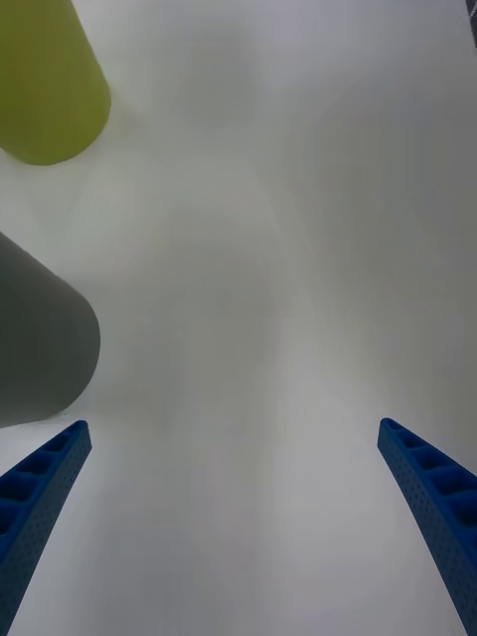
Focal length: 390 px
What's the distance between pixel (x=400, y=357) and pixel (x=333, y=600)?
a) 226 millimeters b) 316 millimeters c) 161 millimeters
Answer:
a)
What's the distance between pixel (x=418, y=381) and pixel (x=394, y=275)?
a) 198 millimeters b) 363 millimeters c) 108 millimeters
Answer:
c)
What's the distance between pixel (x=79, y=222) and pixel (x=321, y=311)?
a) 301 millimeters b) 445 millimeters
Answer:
a)
